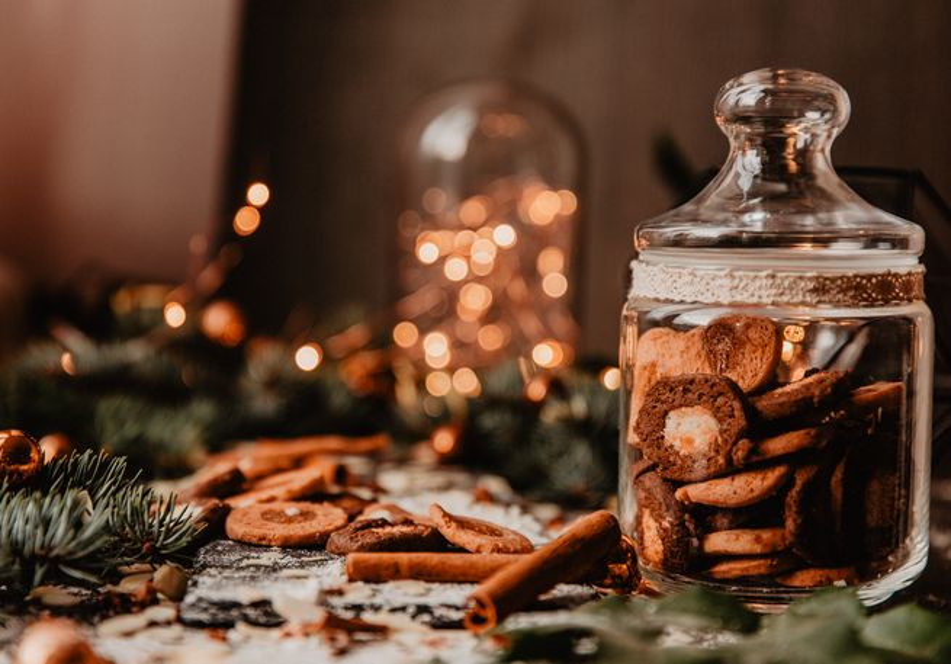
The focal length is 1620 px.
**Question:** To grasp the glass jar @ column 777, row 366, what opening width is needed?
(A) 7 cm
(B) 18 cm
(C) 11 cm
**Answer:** (C) 11 cm

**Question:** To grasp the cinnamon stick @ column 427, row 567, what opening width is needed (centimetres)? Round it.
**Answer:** 1 cm.

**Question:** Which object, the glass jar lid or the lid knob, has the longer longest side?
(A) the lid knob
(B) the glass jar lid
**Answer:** (B) the glass jar lid

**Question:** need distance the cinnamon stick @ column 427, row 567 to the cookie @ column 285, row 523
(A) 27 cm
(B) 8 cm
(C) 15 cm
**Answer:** (B) 8 cm

